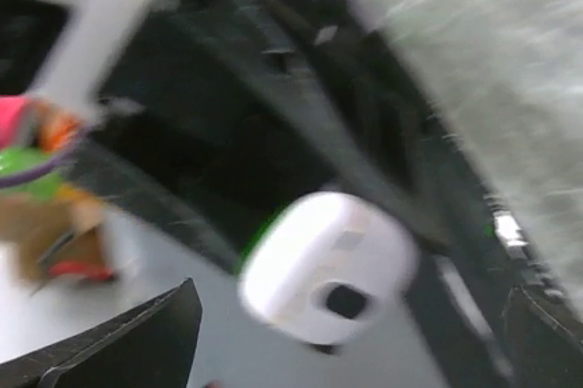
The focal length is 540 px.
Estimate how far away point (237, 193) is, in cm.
23.2
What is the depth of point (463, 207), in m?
0.428
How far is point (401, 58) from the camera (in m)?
0.485
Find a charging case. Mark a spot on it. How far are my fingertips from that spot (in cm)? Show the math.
Where the fingertips would meet: at (350, 299), depth ≈ 14.9 cm
Charging case: at (336, 259), depth ≈ 16.8 cm
Forward = object depth − fingertip depth = 16.8 − 14.9 = 1.9 cm
Right of the fingertips ≈ -0.5 cm
Down from the fingertips ≈ -1.0 cm
Distance = √(forward² + right² + down²) = √(1.9² + (-0.5)² + (-1.0)²) = 2.2 cm
